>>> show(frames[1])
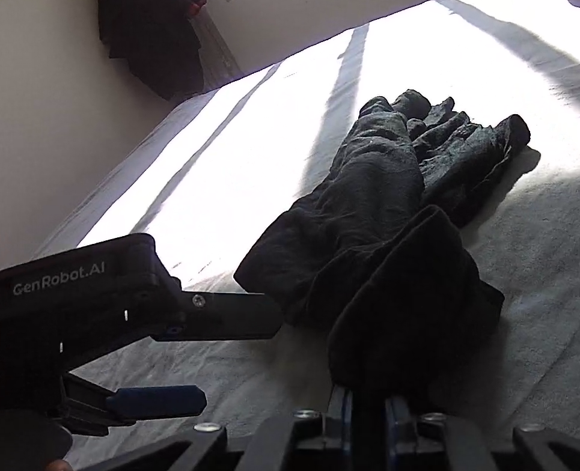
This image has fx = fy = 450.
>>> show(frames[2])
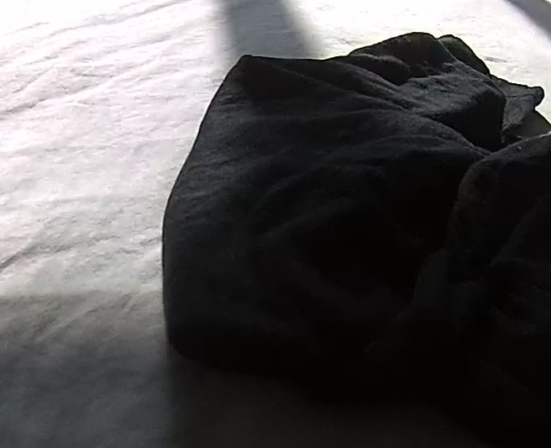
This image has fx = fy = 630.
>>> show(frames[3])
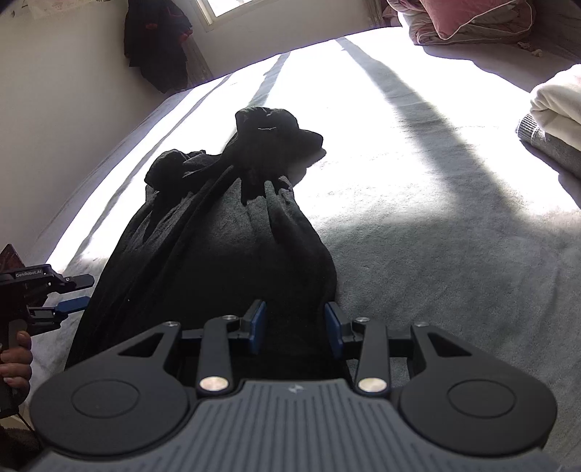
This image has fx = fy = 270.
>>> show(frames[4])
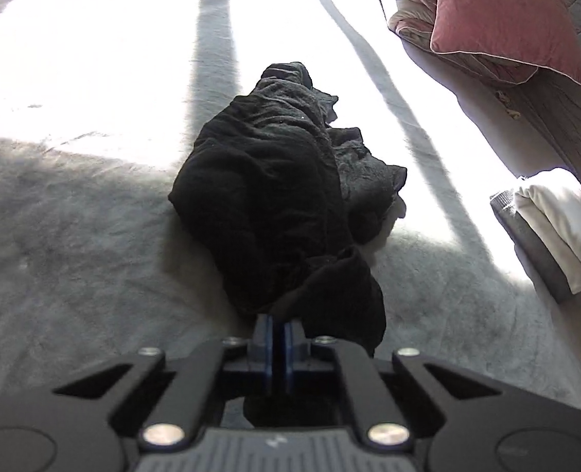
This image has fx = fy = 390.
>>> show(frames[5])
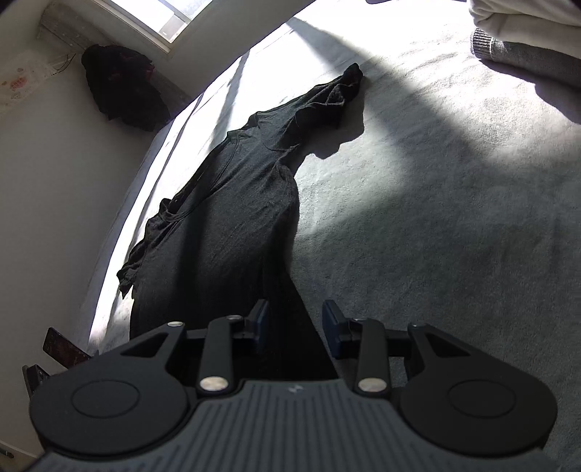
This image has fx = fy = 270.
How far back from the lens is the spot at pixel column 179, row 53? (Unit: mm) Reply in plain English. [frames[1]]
Somewhere near 2386 mm.
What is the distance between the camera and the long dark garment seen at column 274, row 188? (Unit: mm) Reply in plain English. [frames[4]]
That's 278 mm.
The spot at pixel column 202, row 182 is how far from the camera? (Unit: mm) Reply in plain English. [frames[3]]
About 362 mm from the camera.
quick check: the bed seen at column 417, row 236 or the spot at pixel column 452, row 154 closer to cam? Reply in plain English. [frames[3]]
The bed seen at column 417, row 236 is closer.
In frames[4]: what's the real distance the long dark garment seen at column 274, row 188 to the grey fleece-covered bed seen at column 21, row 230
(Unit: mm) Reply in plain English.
approx 181 mm
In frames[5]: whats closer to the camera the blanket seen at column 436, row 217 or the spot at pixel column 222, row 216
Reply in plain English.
The blanket seen at column 436, row 217, I think.
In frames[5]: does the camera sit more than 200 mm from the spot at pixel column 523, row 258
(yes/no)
No
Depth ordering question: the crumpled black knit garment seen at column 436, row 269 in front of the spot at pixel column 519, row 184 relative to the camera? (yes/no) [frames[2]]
Yes
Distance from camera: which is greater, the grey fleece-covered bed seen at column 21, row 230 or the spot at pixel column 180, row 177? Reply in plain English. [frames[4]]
The spot at pixel column 180, row 177 is more distant.
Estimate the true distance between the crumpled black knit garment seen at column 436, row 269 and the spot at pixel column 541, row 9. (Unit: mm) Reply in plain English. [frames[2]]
About 553 mm, straight-line.
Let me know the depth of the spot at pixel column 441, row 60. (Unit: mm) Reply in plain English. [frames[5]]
199 mm, roughly.
